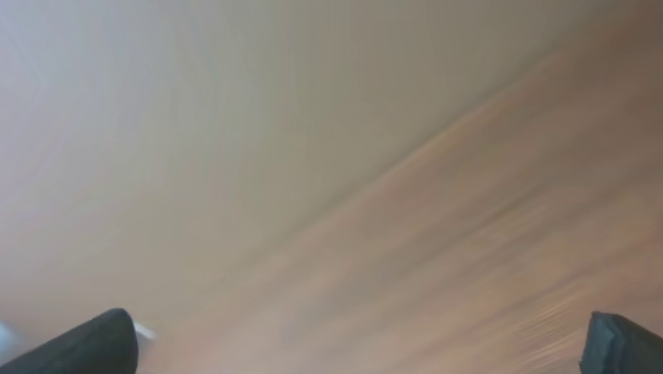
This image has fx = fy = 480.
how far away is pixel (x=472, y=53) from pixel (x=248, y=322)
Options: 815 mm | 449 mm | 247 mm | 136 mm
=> 449 mm
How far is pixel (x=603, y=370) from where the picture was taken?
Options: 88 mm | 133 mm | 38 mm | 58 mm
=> 88 mm
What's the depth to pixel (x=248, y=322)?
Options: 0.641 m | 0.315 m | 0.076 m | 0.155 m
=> 0.641 m
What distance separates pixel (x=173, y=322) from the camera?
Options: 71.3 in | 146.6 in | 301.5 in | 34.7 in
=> 34.7 in
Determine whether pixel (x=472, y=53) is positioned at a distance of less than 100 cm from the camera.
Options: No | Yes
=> Yes
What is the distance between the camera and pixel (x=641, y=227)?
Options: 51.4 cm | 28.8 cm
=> 28.8 cm
